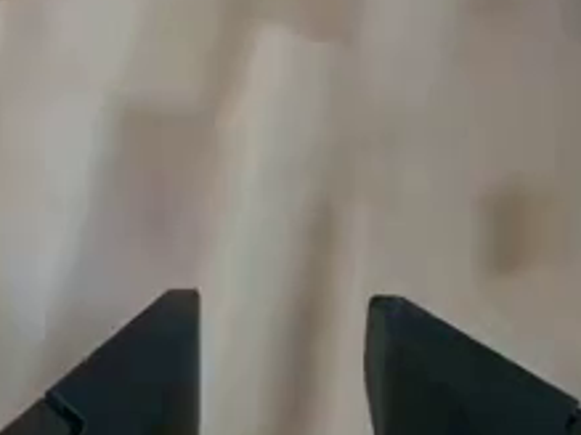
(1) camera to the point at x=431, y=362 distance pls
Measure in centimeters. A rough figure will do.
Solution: Around 9 cm.
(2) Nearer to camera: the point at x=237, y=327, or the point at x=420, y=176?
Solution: The point at x=237, y=327.
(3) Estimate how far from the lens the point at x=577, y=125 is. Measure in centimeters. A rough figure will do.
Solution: Around 37 cm.
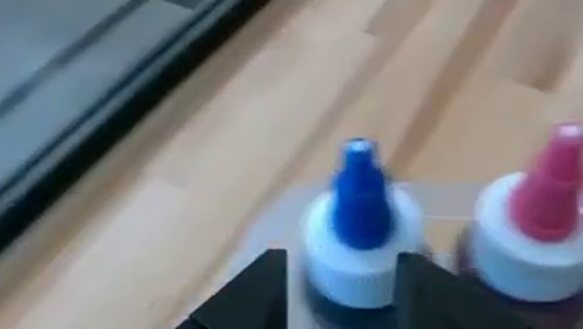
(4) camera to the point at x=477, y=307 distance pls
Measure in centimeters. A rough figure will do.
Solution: Around 8 cm.
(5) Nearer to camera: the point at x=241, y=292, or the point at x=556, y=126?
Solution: The point at x=241, y=292.
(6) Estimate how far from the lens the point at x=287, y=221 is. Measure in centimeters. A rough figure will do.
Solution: Around 25 cm.
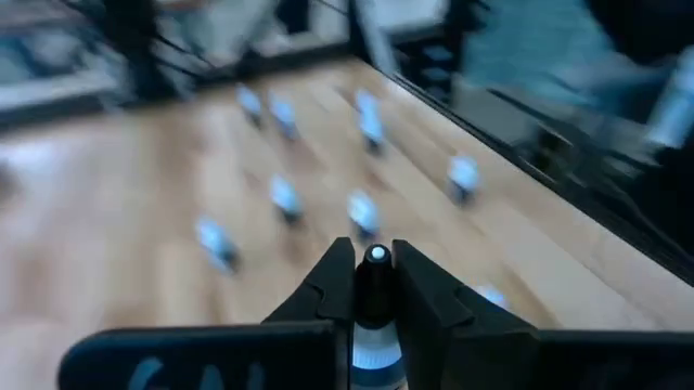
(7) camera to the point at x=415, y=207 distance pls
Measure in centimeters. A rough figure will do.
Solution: Around 35 cm.
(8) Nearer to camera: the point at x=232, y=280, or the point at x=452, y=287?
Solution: The point at x=452, y=287.
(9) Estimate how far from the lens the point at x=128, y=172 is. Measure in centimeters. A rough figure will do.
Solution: Around 42 cm.
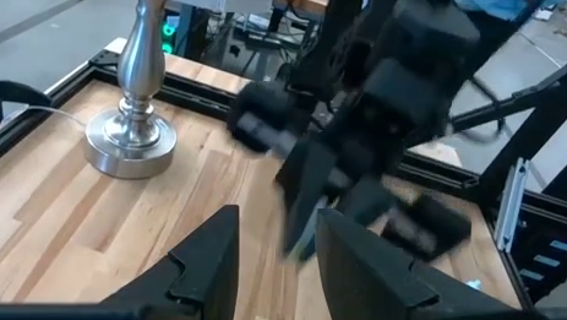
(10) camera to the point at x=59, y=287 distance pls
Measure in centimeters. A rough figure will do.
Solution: Around 38 cm.
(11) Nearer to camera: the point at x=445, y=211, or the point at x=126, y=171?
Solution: The point at x=445, y=211.
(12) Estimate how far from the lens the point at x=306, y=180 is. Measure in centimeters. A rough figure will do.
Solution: Around 27 cm.
